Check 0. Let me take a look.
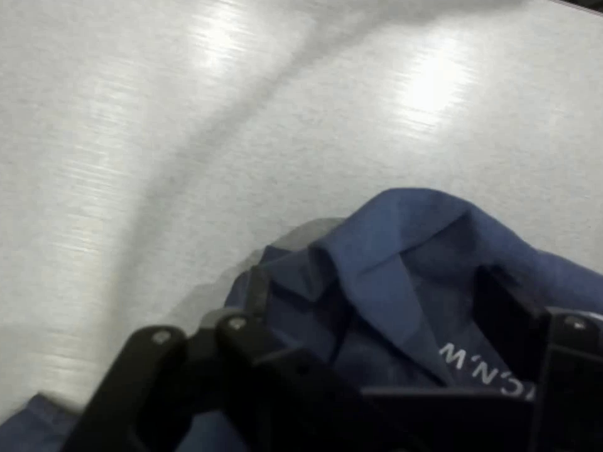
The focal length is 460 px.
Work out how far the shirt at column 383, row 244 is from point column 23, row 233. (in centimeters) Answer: 14.9 cm
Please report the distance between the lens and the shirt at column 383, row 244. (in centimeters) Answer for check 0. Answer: 16.4 cm
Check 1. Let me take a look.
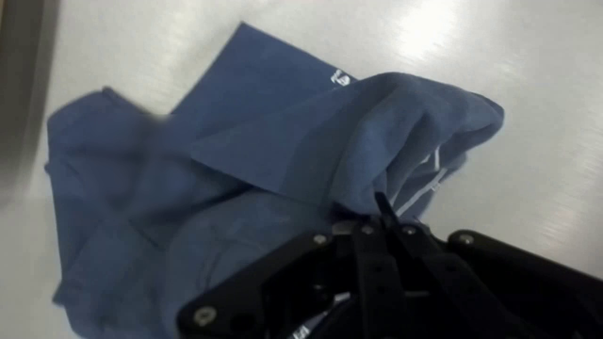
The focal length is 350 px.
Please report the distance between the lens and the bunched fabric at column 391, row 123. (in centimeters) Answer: 15.8 cm
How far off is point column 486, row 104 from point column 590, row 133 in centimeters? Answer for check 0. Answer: 5.4 cm
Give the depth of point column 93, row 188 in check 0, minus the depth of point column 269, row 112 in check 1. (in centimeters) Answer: -8.0 cm
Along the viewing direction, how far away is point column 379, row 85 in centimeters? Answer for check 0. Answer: 20.9 cm
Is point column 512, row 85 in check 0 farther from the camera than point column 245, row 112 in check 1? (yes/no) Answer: No
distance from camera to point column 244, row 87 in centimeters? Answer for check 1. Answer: 27.2 cm
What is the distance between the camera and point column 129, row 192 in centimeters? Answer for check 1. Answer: 26.9 cm
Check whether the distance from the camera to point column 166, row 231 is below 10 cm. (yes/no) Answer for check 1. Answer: No
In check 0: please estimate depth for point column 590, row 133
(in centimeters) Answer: 22.5 cm
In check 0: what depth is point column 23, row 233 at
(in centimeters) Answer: 19.2 cm
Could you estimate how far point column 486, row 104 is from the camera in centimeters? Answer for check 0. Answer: 21.6 cm
